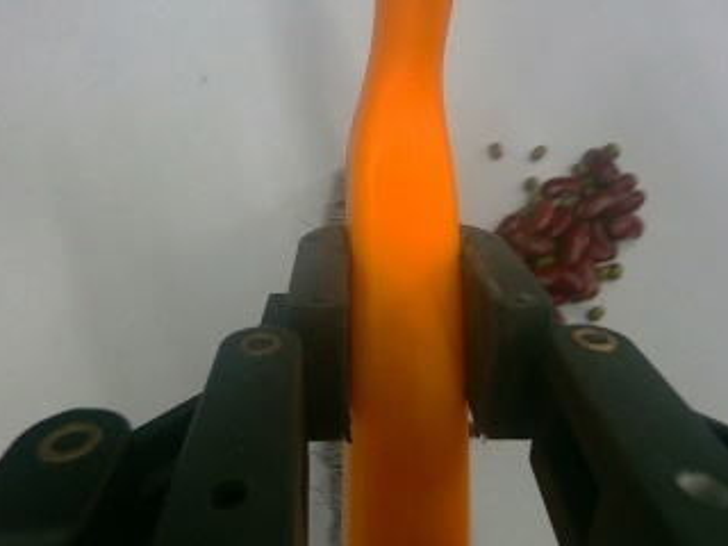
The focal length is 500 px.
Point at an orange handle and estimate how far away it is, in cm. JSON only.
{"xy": [406, 453], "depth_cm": 8.4}
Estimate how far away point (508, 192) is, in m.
0.168
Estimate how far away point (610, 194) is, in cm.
16.6
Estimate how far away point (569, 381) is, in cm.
6.6
